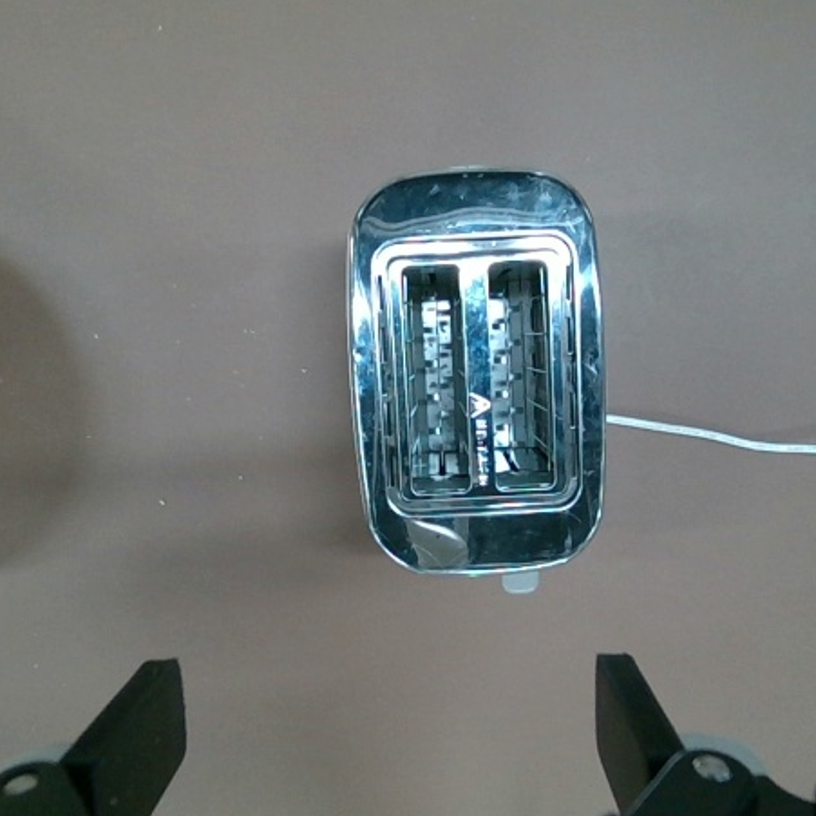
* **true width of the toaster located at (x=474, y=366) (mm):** 155
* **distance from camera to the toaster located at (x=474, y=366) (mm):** 427
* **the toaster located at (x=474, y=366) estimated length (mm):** 246
